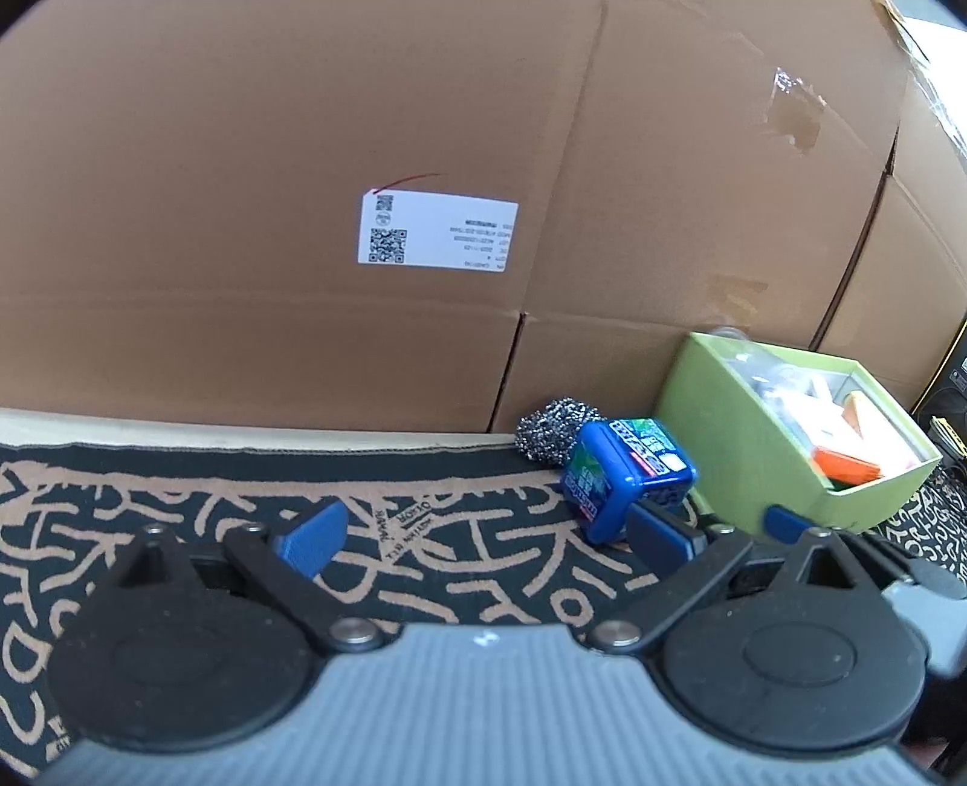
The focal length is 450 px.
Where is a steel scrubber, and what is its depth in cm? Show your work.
Position in the image: (553, 426)
Edge pixels: (528, 459), (578, 400)
Size in the image = sqrt((578 - 528)^2 + (459 - 400)^2) = 77 px
Physical size: about 5.1 cm
Depth = focal length * physical size / size in the image = 450 * 5.1 / 77 = 29.8 cm
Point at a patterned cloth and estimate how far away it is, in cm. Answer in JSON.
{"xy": [181, 508], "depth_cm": 19.2}
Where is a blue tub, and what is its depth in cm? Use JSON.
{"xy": [625, 483], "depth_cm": 21.7}
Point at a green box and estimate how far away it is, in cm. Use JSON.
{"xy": [743, 447], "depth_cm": 24.7}
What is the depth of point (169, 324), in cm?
20.6
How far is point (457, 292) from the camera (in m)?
0.244
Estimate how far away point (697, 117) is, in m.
0.206
